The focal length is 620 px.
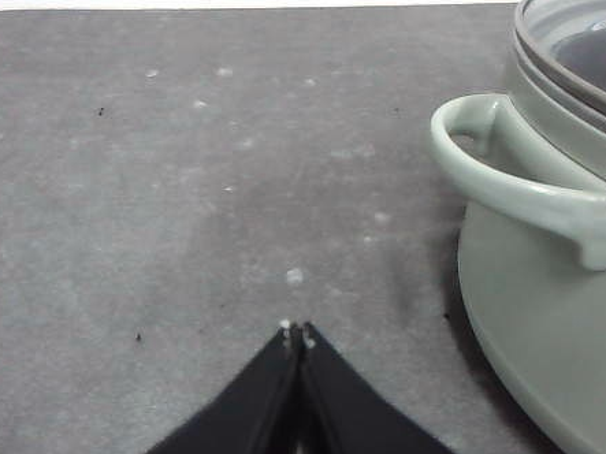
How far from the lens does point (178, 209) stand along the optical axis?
0.380 metres

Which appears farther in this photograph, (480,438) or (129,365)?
(129,365)

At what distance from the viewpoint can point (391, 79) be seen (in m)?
0.553

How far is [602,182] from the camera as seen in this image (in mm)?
173

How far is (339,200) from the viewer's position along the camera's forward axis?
1.279 ft

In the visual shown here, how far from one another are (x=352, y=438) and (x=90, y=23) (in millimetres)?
685

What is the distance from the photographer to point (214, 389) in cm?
26.7

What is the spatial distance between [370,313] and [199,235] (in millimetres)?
113

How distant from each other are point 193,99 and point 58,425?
1.069 ft

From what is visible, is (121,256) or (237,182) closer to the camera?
(121,256)

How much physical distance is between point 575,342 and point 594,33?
6.12 inches

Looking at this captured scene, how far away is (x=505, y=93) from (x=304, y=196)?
0.186 metres

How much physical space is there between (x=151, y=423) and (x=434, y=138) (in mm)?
159

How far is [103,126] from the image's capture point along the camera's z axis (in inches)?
18.60

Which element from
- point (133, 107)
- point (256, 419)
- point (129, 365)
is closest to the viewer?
point (256, 419)

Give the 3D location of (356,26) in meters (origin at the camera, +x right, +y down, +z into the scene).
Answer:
(0.058, -0.218, 0.672)

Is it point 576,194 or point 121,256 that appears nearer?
point 576,194

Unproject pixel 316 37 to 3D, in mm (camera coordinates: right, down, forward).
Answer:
(14, -197, 642)

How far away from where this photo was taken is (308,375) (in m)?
0.106

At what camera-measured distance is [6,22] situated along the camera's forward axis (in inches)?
26.73

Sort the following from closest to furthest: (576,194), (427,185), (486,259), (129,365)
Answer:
(576,194) < (486,259) < (129,365) < (427,185)

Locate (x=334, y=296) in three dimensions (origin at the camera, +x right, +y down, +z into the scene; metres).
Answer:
(0.016, 0.035, 0.316)

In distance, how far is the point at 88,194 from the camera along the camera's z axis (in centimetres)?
39.2
